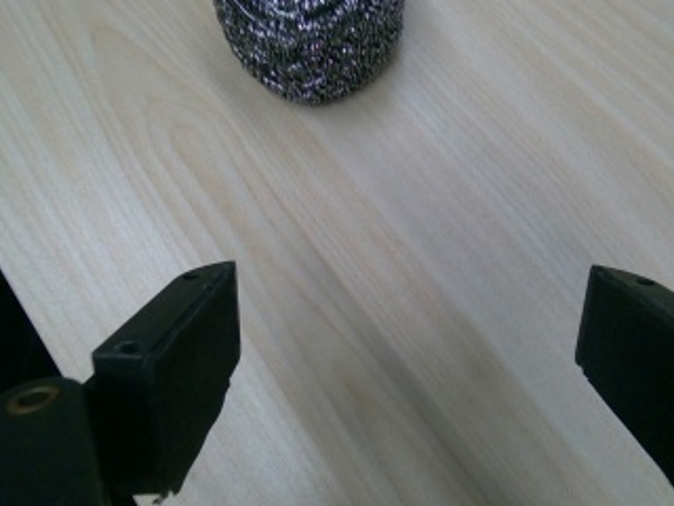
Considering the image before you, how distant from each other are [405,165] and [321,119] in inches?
1.28

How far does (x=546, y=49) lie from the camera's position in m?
0.15

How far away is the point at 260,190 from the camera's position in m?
0.15

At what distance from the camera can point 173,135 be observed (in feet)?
0.52

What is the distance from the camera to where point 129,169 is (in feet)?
0.51

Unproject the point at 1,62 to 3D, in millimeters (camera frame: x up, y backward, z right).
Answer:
(68, -168, -119)

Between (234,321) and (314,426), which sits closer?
(234,321)

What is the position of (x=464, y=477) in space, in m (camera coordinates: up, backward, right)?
(-0.063, -0.126, 0.036)

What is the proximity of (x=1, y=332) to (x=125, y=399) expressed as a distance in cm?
24.3

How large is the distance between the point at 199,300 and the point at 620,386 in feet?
0.25

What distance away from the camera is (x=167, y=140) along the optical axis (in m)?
0.16

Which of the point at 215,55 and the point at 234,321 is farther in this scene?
the point at 215,55

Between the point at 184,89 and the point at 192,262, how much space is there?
6.1cm

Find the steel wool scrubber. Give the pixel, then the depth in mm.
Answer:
[308,41], 125 mm

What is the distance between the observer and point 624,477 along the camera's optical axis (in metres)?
0.12

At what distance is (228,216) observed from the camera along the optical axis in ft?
0.49

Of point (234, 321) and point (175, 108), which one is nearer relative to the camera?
point (234, 321)

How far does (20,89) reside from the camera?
0.17 metres
